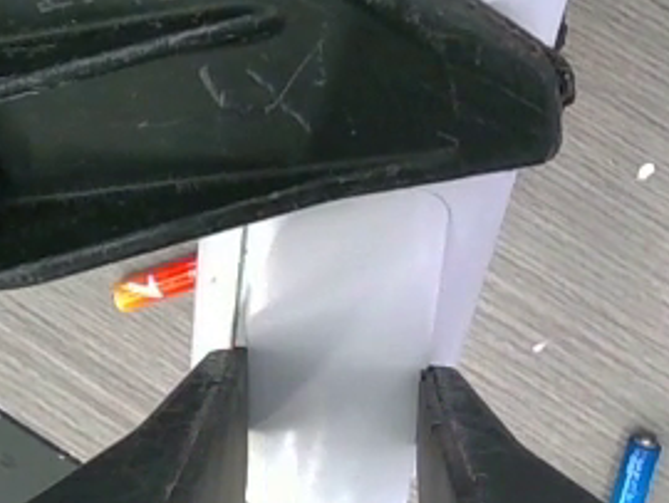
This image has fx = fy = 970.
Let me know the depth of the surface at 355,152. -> 116mm, roughly.
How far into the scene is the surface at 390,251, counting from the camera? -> Close to 132mm.
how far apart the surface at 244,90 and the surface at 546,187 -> The distance is about 183mm.
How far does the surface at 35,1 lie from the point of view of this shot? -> Maybe 109mm.
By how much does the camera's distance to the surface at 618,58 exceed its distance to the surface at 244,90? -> That's about 155mm.
